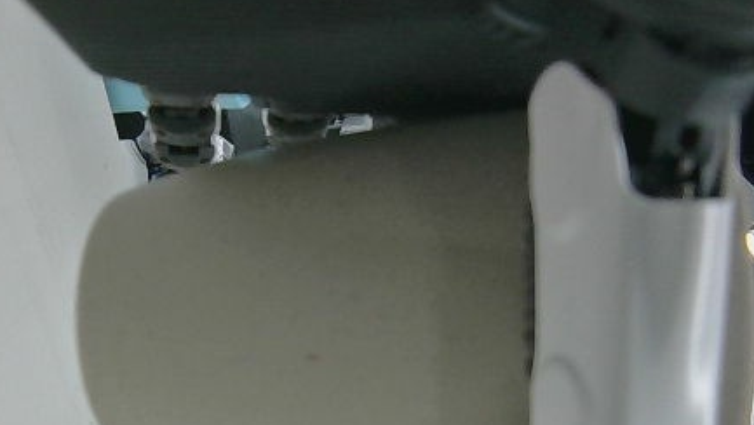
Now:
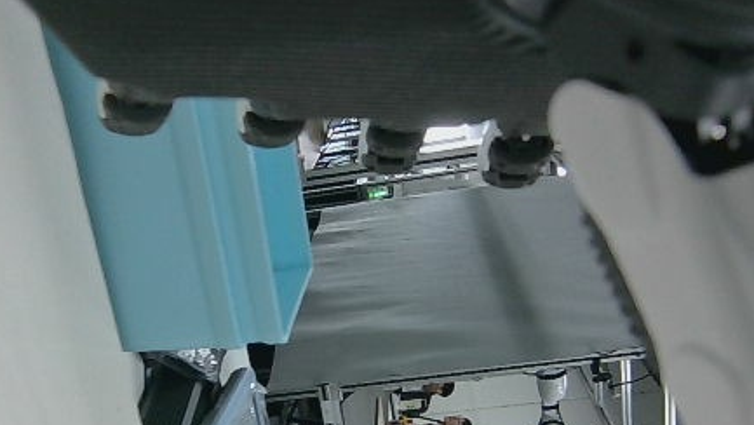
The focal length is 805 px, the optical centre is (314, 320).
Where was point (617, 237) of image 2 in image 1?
moved
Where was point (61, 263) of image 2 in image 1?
out of view
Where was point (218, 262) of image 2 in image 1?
out of view
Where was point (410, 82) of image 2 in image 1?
on the gripper
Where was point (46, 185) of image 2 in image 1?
out of view
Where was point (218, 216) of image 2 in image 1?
out of view
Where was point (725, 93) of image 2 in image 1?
on the gripper
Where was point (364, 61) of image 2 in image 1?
on the gripper
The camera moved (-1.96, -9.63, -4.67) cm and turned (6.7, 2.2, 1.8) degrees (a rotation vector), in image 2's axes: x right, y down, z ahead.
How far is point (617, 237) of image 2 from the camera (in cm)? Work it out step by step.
Same point in image 1: it moved, so can't triangulate
Estimated depth ≈ 12.0 cm
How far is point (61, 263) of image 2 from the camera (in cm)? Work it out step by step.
Same point in image 1: out of view, so can't triangulate
Estimated depth ≈ 50.8 cm
